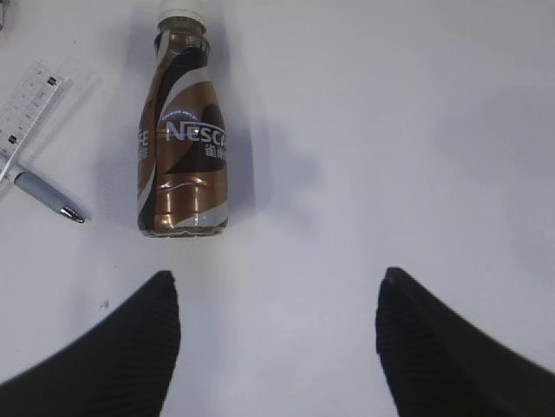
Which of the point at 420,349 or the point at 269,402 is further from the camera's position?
the point at 269,402

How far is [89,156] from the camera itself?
0.32 metres

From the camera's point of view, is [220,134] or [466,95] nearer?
[220,134]

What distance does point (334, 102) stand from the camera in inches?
12.83

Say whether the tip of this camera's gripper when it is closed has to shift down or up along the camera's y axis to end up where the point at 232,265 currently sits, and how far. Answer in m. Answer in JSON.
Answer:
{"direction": "down", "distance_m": 0.029}

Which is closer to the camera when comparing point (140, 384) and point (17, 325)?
point (140, 384)

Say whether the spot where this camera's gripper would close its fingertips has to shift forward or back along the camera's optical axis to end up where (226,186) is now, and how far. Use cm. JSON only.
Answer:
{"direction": "forward", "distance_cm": 16.2}

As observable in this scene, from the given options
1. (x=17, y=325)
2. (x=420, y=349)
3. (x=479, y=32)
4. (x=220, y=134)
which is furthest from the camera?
(x=479, y=32)

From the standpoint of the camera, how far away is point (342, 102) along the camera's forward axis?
326 mm

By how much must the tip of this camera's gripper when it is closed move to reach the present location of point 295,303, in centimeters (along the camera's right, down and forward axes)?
(1.3, 5.6, 19.1)

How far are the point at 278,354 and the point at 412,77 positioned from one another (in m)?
0.23

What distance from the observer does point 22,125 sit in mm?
300

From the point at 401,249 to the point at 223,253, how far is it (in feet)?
0.44

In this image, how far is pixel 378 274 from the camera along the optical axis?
316 millimetres

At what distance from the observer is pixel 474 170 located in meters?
0.33

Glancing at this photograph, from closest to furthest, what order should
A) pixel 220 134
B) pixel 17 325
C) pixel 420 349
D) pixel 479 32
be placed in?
pixel 420 349 < pixel 220 134 < pixel 17 325 < pixel 479 32

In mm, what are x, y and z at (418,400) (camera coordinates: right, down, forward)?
(30, 45, 92)

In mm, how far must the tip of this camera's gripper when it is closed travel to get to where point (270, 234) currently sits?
195

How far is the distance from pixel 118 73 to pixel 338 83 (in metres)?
0.17

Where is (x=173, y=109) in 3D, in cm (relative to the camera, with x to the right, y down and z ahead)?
(-6.6, -5.2, 26.6)

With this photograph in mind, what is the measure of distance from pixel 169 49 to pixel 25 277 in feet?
0.63

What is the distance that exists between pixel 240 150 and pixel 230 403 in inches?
7.17

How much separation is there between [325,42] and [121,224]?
20.6cm

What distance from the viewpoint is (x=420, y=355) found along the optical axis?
0.09 meters

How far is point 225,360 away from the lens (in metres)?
0.31

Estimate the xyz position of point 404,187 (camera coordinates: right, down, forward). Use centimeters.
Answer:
(9.5, -0.4, 32.2)

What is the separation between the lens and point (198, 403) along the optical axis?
0.30 meters
